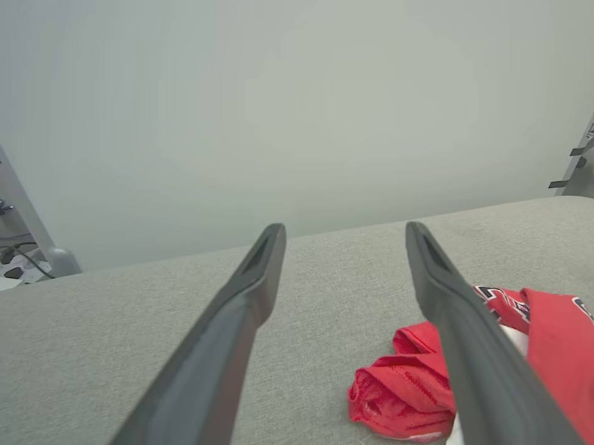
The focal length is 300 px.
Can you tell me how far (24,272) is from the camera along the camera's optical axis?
32.08 inches

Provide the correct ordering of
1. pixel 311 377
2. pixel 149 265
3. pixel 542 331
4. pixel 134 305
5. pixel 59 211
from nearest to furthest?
pixel 542 331
pixel 311 377
pixel 134 305
pixel 149 265
pixel 59 211

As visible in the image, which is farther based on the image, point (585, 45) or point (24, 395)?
point (585, 45)

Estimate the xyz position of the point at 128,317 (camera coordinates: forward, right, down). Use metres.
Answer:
(0.308, -0.160, 0.091)

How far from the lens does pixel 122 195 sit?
0.551m

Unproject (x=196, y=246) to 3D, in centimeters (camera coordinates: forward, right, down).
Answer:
(63.0, -19.8, 4.7)

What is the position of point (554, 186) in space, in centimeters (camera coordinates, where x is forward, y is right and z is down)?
(68.2, 65.2, -9.0)

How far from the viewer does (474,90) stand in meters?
0.514

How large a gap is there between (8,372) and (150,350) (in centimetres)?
11.4

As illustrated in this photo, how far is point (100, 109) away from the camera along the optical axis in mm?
470

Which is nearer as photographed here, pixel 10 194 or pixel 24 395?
pixel 24 395

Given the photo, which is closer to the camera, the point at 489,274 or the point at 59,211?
the point at 489,274

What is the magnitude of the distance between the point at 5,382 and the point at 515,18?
0.797 m

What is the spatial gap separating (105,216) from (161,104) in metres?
0.232

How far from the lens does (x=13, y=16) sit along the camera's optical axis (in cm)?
39.3

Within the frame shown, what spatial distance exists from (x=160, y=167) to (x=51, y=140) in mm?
155

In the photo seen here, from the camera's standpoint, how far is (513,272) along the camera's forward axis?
1.088 ft

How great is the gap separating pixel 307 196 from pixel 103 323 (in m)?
0.386

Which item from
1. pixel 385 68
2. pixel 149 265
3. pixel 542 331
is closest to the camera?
pixel 542 331

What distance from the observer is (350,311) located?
29.6cm

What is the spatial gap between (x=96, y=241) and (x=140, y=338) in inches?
15.39

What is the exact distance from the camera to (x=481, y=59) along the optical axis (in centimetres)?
48.4

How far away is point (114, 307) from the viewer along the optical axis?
12.65 inches
